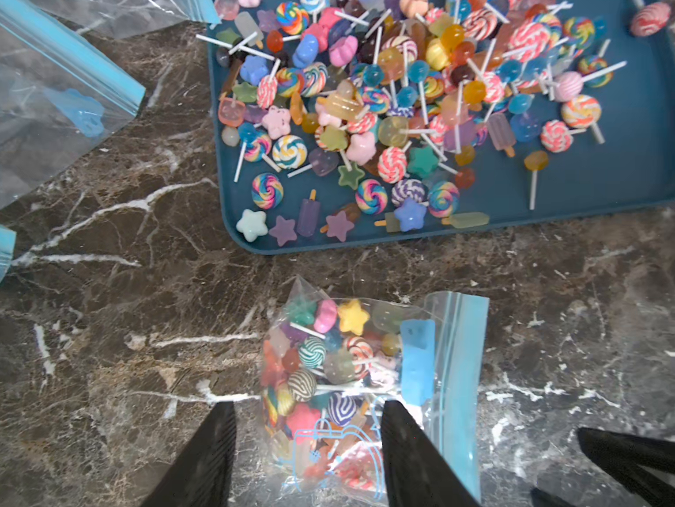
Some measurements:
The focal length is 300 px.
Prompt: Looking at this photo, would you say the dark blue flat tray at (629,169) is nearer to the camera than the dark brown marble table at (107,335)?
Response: Nope.

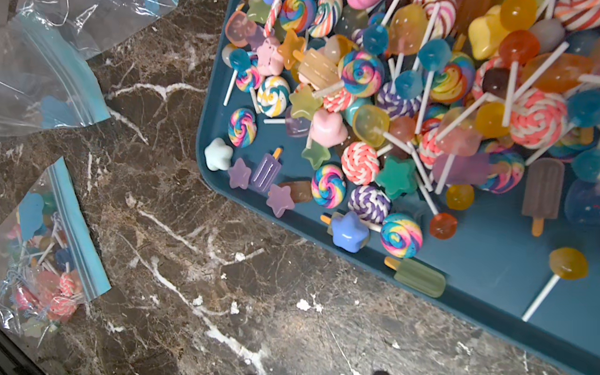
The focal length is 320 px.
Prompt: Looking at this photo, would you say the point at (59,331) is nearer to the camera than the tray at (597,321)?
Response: Nope.

